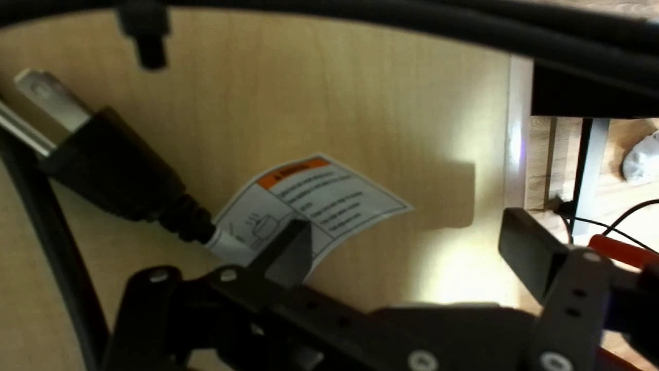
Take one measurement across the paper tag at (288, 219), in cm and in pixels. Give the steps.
True size ≈ 6.2 cm
Opposite edges: (223, 258), (362, 176)
Apparent size = √((362 - 223)² + (258 - 176)²) = 161 px
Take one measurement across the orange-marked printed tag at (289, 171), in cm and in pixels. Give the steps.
True size ≈ 2.7 cm
Opposite edges: (259, 184), (323, 158)
Apparent size = √((323 - 259)² + (184 - 158)²) = 69 px
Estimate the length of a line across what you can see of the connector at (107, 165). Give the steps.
True size ≈ 2.5 cm
Opposite edges: (87, 199), (130, 129)
Apparent size = √((130 - 87)² + (199 - 129)²) = 82 px
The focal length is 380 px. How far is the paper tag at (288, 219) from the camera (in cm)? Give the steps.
Depth = focal length · true size / apparent size = 380 · 6.2 / 161 = 14.6 cm
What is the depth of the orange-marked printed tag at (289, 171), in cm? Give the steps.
Depth = focal length · true size / apparent size = 380 · 2.7 / 69 = 14.9 cm
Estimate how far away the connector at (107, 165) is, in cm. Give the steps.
Depth = focal length · true size / apparent size = 380 · 2.5 / 82 = 11.6 cm
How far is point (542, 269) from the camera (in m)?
0.131
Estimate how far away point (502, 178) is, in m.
0.185
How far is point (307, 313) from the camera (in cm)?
8.8
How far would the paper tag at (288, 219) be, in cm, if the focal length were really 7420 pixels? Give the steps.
Depth = focal length · true size / apparent size = 7420 · 6.2 / 161 = 285.7 cm
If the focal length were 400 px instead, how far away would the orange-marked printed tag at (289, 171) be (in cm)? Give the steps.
Depth = focal length · true size / apparent size = 400 · 2.7 / 69 = 15.7 cm
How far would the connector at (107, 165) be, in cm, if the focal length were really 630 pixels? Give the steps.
Depth = focal length · true size / apparent size = 630 · 2.5 / 82 = 19.2 cm
